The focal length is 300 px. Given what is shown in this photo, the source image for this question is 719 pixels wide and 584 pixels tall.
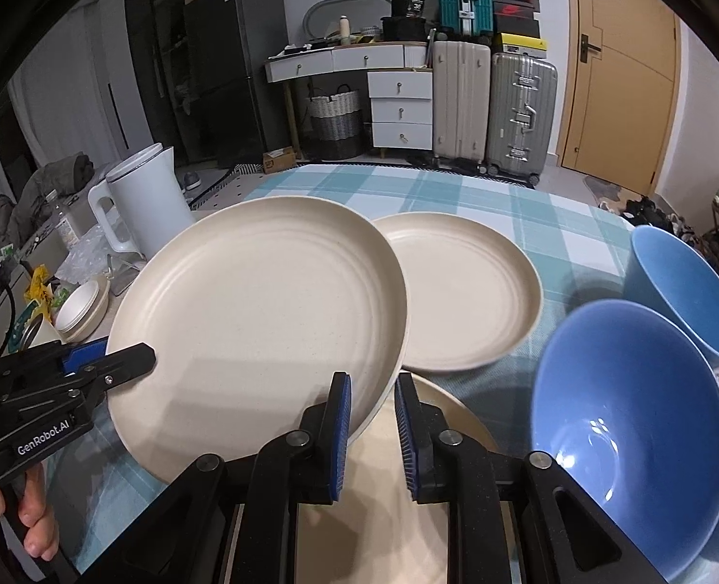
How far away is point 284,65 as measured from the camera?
1.720 metres

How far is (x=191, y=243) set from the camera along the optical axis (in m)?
0.170

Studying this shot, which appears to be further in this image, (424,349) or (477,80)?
(477,80)

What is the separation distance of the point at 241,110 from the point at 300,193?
2277 millimetres

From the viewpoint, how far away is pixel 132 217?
0.486m

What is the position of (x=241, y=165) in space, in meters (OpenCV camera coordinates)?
(-1.112, -1.199, 2.462)

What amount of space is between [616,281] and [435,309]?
286mm

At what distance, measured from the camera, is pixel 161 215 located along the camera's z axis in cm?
52.0

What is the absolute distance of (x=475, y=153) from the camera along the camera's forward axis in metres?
1.703

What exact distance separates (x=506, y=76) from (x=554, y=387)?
1.890 m

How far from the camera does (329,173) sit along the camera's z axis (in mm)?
580

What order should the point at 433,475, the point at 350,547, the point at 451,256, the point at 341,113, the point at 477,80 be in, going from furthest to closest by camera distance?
the point at 341,113
the point at 477,80
the point at 451,256
the point at 350,547
the point at 433,475

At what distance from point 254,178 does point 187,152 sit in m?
1.331

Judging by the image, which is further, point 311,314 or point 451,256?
point 451,256

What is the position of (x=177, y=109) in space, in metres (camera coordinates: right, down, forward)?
(-1.902, -1.924, 2.215)

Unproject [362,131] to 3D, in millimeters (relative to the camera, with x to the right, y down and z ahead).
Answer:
(12, -1261, 2075)

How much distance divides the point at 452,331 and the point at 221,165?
307.7cm

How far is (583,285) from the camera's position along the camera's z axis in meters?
0.301

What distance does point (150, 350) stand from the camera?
0.445 feet

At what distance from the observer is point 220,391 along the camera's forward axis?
13.1 cm

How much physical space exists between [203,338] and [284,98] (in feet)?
9.049

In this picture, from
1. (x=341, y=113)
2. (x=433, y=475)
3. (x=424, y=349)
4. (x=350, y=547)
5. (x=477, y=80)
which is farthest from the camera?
(x=341, y=113)

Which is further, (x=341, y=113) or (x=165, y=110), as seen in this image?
(x=165, y=110)
